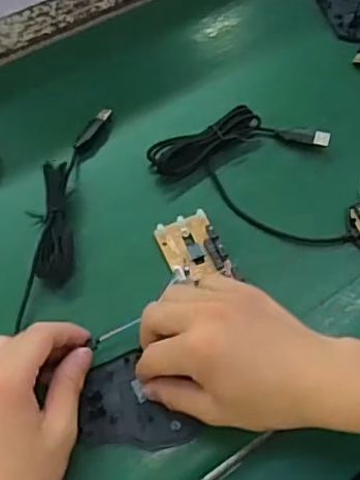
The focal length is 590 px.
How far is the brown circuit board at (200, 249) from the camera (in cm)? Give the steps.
Opposite edges: (198, 208), (233, 277)
True size ≈ 6.1 cm
Size in the image = √((233 - 198)² + (277 - 208)²) = 77 px
Depth = focal length · true size / size in the image = 590 · 6.1 / 77 = 46.7 cm
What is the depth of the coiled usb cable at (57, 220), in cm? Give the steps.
Opposite edges: (111, 109), (15, 332)
True size ≈ 19.7 cm
Size in the image = √((111 - 15)² + (332 - 109)²) = 243 px
Depth = focal length · true size / size in the image = 590 · 19.7 / 243 = 47.8 cm
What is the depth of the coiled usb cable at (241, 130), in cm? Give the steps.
Opposite edges: (151, 168), (349, 233)
True size ≈ 18.0 cm
Size in the image = √((349 - 151)² + (233 - 168)²) = 208 px
Depth = focal length · true size / size in the image = 590 · 18.0 / 208 = 51.1 cm
